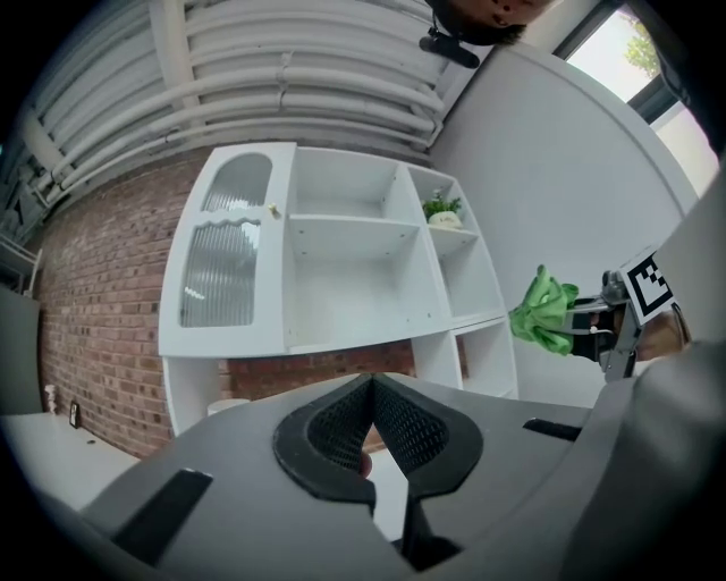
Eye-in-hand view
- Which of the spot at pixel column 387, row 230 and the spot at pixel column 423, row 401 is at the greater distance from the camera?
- Probably the spot at pixel column 387, row 230.
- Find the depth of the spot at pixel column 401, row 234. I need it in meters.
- Somewhere near 0.551 m.
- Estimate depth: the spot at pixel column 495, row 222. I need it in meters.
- 0.823 m or so.
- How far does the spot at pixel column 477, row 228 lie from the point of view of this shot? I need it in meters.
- Depth: 0.612 m.
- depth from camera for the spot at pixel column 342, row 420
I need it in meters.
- It's roughly 0.075 m from the lens.
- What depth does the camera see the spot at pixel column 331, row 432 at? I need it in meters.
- It's 0.067 m away.
